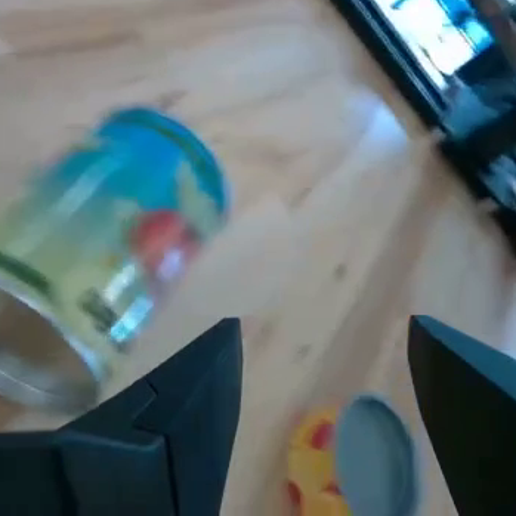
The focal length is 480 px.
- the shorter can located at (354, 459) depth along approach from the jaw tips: 8.3 cm
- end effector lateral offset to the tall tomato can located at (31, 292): 7.4 cm left
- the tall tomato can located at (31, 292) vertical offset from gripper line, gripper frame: 0.4 cm up
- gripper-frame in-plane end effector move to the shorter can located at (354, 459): 2.4 cm right, then 11.2 cm down
